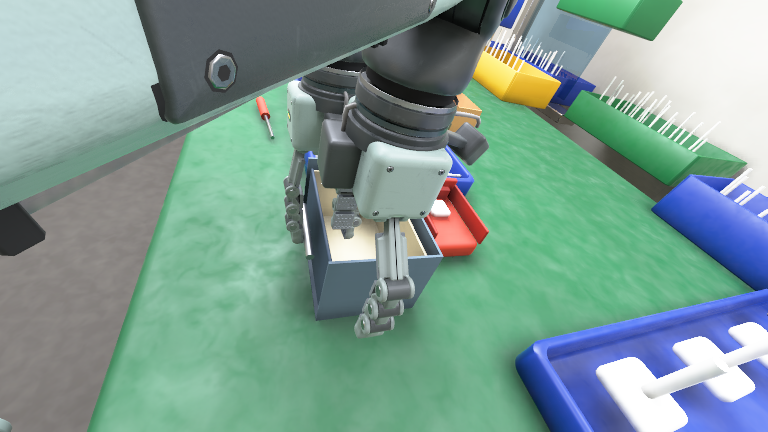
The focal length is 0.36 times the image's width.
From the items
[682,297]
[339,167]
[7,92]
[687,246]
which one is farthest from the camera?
[687,246]

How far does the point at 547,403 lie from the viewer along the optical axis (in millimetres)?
330

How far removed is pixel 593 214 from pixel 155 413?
90.4 centimetres

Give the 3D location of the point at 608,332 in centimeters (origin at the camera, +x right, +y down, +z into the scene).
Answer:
(30.3, 15.7, 39.8)

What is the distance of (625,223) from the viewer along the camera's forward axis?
0.77 meters

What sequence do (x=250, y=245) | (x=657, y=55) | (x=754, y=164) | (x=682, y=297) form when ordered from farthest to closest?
(x=657, y=55) → (x=754, y=164) → (x=682, y=297) → (x=250, y=245)

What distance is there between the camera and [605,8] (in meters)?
1.10

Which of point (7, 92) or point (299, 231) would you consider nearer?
point (7, 92)

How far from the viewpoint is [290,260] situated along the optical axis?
1.333 ft

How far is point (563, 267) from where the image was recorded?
0.56 metres

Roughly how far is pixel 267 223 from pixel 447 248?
28.1 cm

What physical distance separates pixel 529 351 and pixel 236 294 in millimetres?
359

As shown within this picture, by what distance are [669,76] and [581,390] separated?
5.585ft

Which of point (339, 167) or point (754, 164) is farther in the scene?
point (754, 164)

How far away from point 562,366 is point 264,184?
520mm

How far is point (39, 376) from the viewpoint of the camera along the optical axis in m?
0.83

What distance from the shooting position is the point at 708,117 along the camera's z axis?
124.6 centimetres

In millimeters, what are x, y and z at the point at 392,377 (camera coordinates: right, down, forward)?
(9, 180, 329)

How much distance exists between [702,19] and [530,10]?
75.8 centimetres

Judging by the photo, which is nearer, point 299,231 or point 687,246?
point 299,231

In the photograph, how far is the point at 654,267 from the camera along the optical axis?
2.115ft

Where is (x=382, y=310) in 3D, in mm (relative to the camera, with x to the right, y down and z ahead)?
(-1, 67, 209)

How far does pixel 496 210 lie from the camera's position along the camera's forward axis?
64.4 cm
